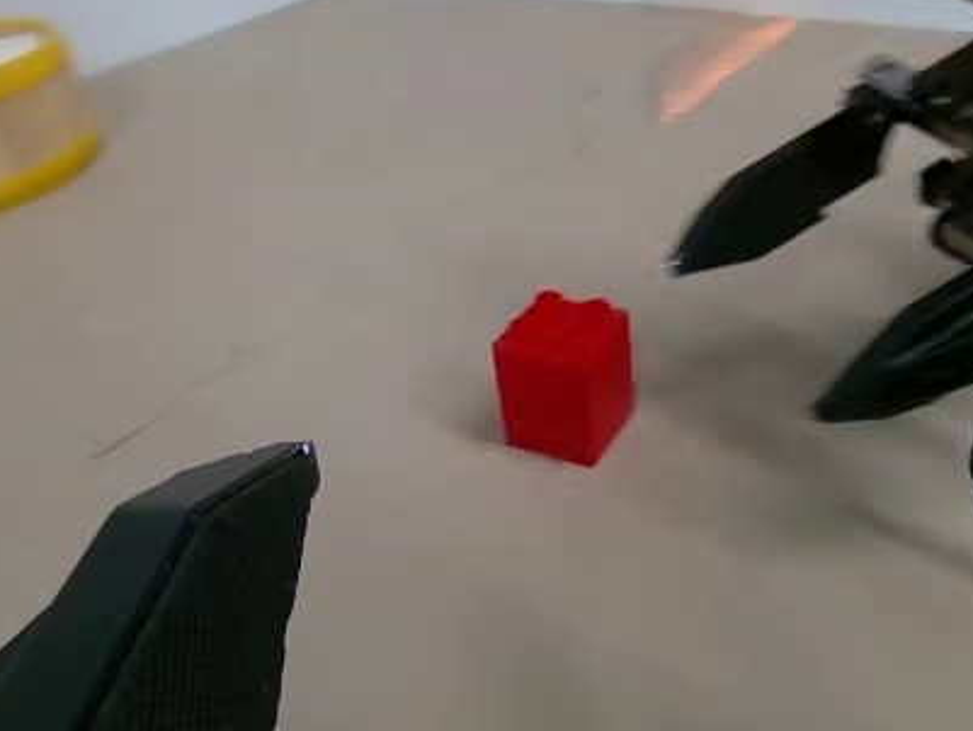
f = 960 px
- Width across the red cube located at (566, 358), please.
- roughly 40 mm
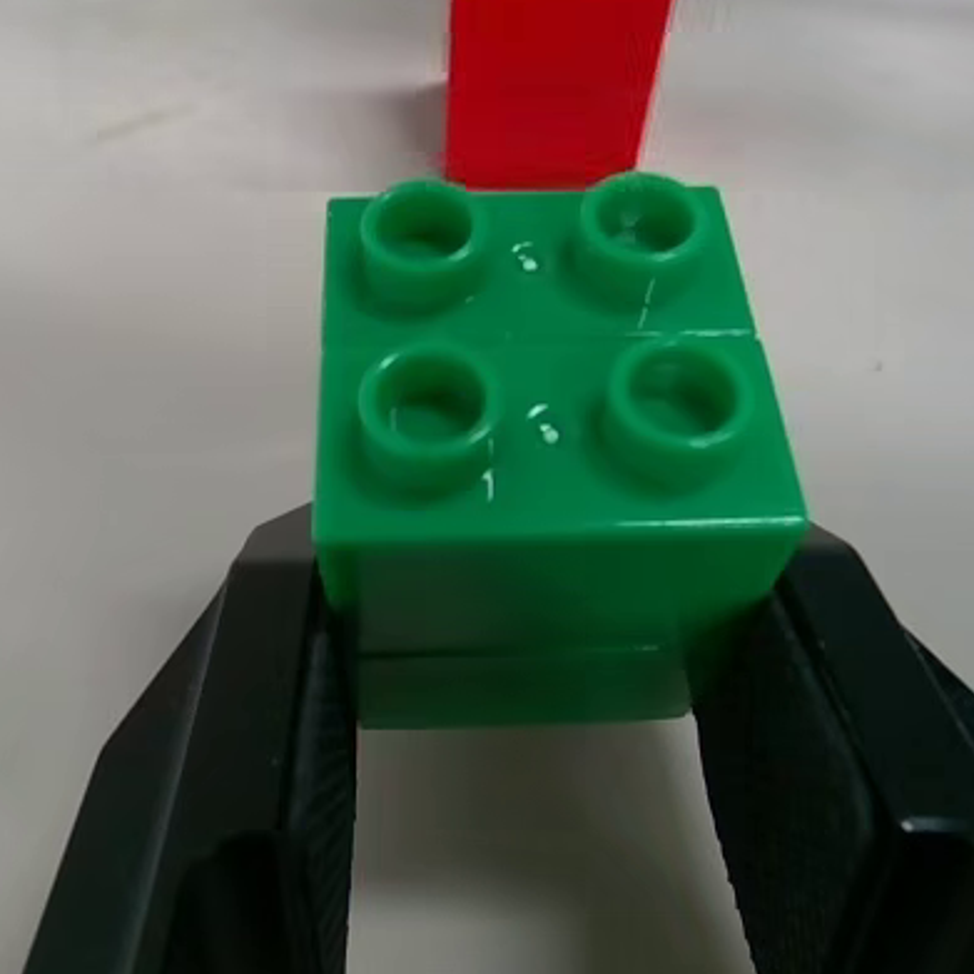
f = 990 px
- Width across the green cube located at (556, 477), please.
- roughly 33 mm
